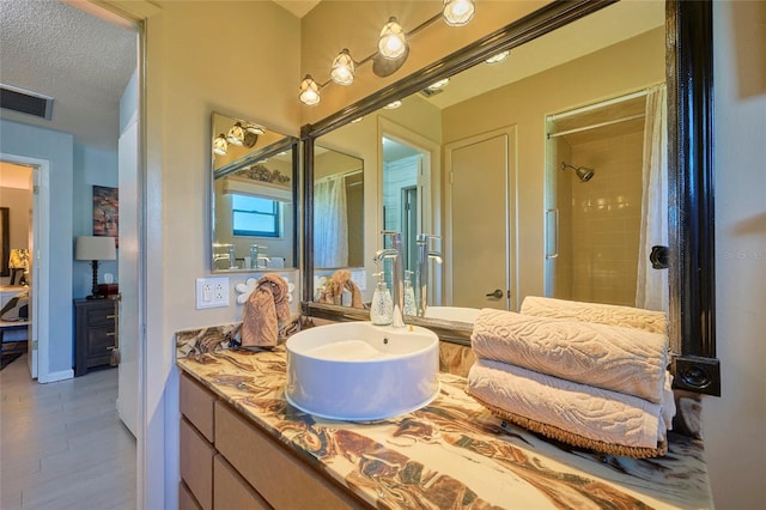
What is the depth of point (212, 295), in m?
1.315
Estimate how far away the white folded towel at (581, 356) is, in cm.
61.6
